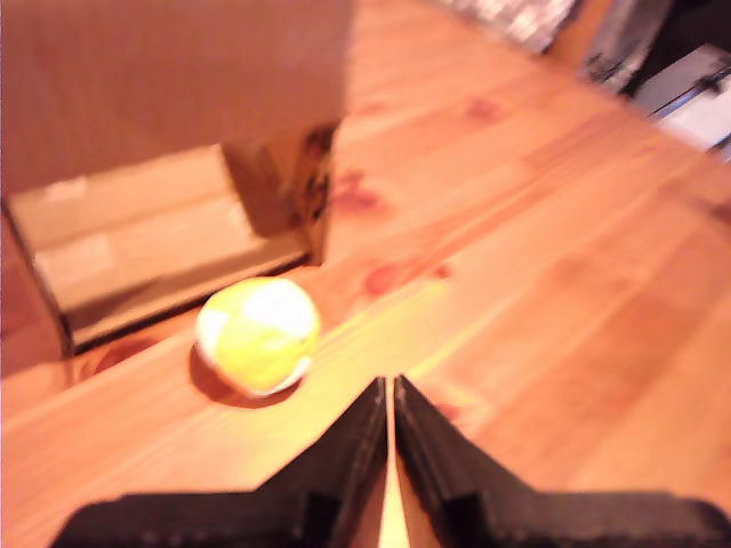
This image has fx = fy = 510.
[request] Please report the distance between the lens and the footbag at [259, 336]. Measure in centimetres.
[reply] 22.1 centimetres
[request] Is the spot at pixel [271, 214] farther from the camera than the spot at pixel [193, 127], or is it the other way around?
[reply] the spot at pixel [271, 214]
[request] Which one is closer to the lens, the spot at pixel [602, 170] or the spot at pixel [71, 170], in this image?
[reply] the spot at pixel [71, 170]
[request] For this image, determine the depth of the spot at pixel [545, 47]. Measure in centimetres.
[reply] 60.5 centimetres
